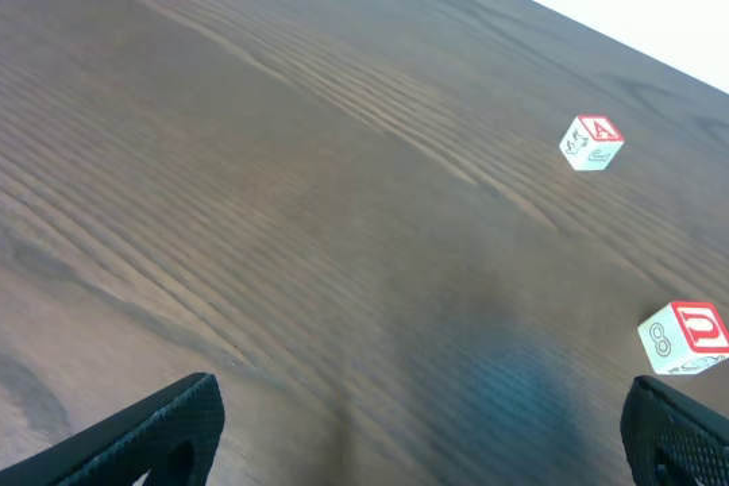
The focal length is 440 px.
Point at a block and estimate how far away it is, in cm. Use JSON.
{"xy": [683, 335], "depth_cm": 23.0}
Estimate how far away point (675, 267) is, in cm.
30.1
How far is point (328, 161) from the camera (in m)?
0.286
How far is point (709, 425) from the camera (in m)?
0.070
